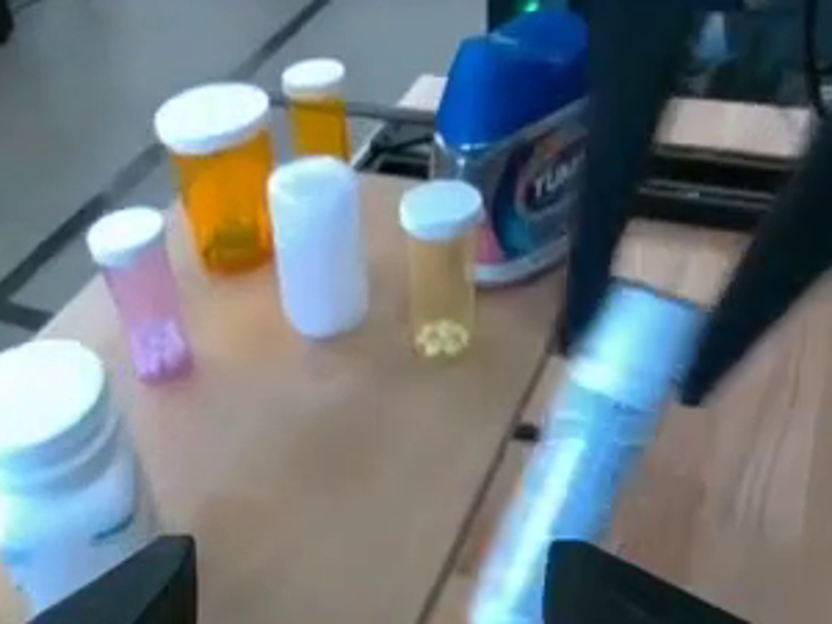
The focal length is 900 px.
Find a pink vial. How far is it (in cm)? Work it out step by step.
Location: (125, 238)
Edge pixels: (121, 209), (156, 383)
Apparent size = √((156 - 121)² + (383 - 209)²) = 177 px
Real size ≈ 6.5 cm
Depth = focal length × real size / apparent size = 900 × 6.5 / 177 = 33.1 cm
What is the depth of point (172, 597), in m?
0.089
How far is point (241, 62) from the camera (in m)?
2.820
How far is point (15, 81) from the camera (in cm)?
293.3
